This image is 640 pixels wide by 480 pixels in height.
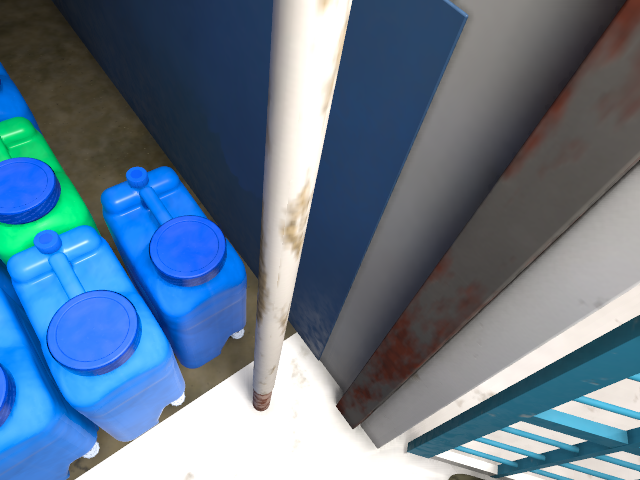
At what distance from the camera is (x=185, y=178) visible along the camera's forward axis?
52.86 inches

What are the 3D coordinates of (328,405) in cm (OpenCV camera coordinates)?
(2.0, 38.4, 107.4)

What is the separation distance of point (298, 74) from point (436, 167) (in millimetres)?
255

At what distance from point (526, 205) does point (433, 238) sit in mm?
180

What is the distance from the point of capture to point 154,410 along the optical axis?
0.914 metres

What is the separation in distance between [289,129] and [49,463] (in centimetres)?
80.5

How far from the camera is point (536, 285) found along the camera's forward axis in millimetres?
433

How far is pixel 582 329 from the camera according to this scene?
127.6cm

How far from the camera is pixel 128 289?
0.827 metres

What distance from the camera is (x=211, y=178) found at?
1139 mm

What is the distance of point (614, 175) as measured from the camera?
306 millimetres

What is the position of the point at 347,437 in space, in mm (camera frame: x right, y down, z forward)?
(62, 444, 1042)

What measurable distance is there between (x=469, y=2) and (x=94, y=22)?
133.1 centimetres

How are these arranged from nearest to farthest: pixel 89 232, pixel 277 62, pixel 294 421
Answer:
pixel 277 62 → pixel 89 232 → pixel 294 421

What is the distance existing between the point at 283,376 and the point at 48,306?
0.529 m

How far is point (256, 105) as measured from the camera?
755 millimetres

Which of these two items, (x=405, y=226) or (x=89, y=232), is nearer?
(x=405, y=226)

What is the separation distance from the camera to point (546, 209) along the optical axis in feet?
1.185

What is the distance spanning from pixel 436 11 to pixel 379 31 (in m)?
0.077

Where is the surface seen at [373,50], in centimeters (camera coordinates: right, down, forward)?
(5.5, -19.6, 47.9)

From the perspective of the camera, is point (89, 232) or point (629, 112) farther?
point (89, 232)

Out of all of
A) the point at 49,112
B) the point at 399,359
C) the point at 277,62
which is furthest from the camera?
the point at 49,112

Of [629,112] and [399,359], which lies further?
[399,359]
